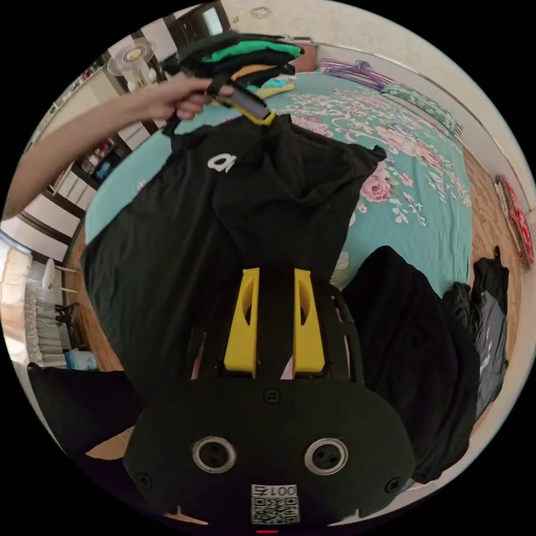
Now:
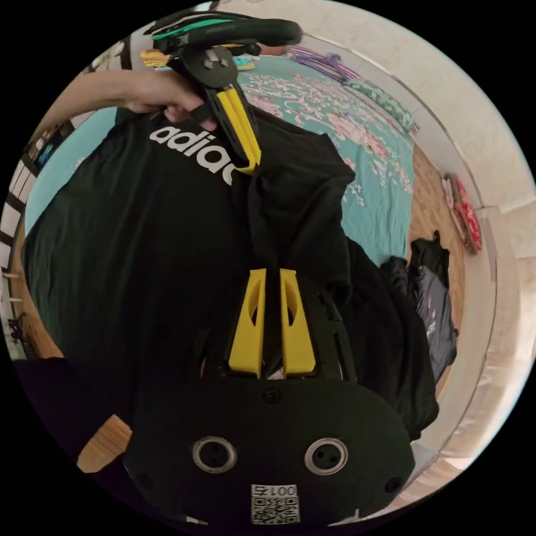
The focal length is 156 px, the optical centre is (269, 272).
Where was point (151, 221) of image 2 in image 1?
[214, 246]
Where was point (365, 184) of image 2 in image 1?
[425, 201]
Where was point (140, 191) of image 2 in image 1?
[202, 216]
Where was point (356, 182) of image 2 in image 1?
[416, 200]
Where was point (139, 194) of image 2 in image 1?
[202, 219]
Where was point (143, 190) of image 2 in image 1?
[205, 216]
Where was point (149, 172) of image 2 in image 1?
[210, 198]
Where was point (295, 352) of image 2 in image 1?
moved
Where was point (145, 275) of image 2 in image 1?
[206, 296]
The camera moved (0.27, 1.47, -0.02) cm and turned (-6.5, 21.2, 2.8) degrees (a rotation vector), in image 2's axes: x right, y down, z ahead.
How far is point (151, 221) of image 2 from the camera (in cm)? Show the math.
In image 1: (214, 246)
Lens distortion: too large to triangulate
Depth ≈ 17.6 cm
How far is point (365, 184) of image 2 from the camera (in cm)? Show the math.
In image 1: (425, 201)
Lens distortion: too large to triangulate
Depth ≈ 31.5 cm
